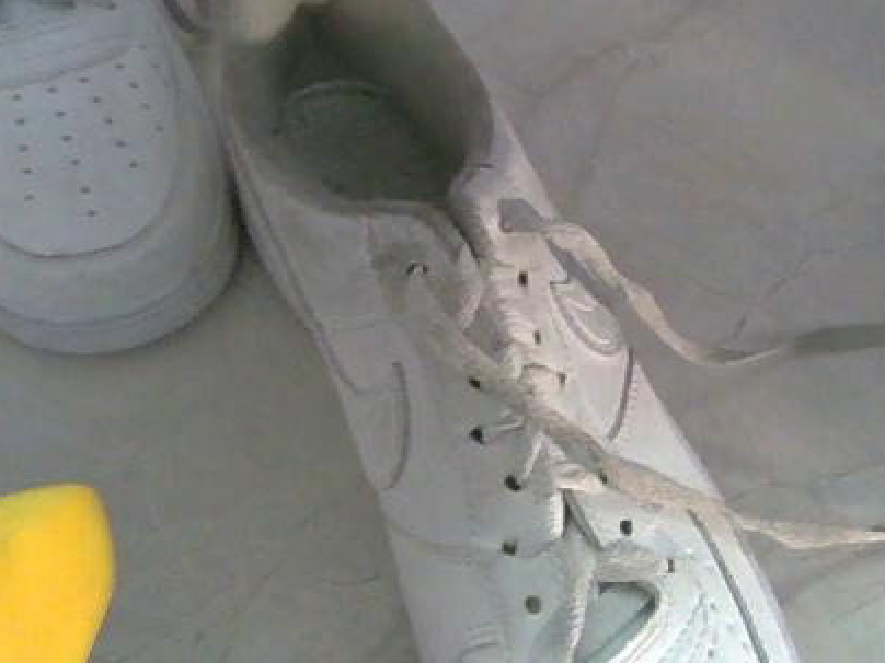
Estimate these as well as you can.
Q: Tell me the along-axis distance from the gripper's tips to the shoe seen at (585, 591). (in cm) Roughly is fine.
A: approx. 6cm
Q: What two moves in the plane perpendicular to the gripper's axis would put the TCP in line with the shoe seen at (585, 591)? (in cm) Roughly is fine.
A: right 1cm; down 8cm
